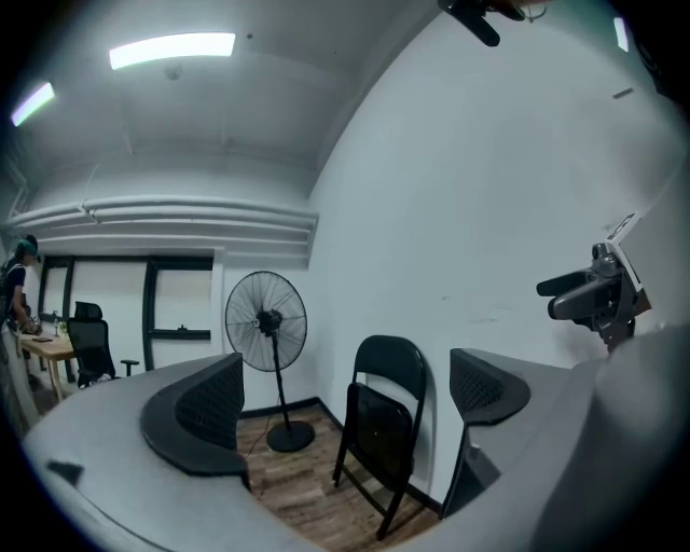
Point <387, 126> closer than 400 mm to the lens? No
distance camera point <454, 148> Close to 421 mm.
Please give distance of point <454, 148> from point <491, 336>. It comes to 616 mm.
Which is nearer to us in this shot, point <452, 344> or point <264, 262>? Point <452, 344> is nearer the lens.
Estimate the distance from the camera to point <323, 381>. That's 1457 mm.
Of point <491, 336> and point <344, 362>, which one is farther from the camera? Point <344, 362>, it's more distant.
